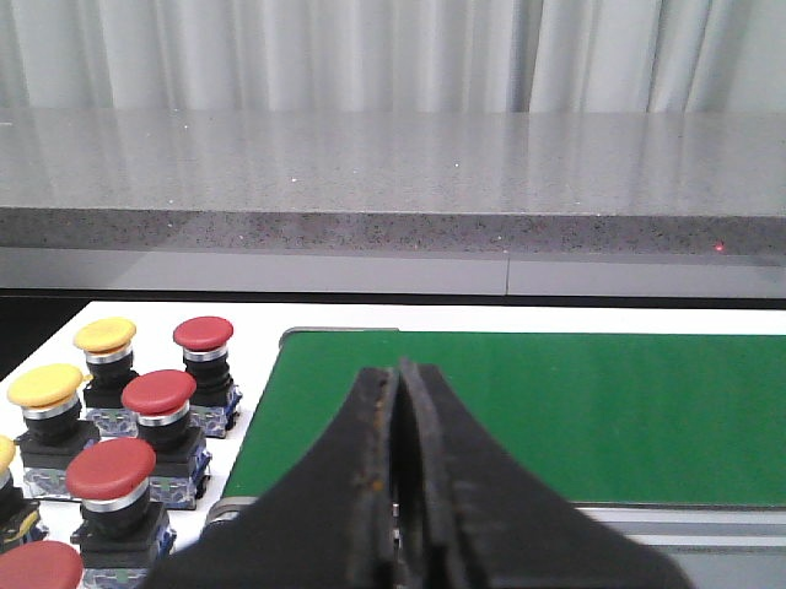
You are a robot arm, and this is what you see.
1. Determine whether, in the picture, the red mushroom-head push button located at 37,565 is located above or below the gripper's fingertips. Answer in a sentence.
In the picture, the red mushroom-head push button located at 37,565 is below the gripper's fingertips.
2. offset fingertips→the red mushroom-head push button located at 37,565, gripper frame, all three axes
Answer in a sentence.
13.2 centimetres left, 11.2 centimetres down and 8.0 centimetres forward to get there.
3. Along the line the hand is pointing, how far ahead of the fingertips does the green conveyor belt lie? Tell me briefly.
17.2 centimetres ahead.
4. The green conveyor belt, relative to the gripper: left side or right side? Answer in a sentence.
Pretty sure it's right.
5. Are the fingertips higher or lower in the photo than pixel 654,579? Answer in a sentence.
The fingertips are higher in the photo.
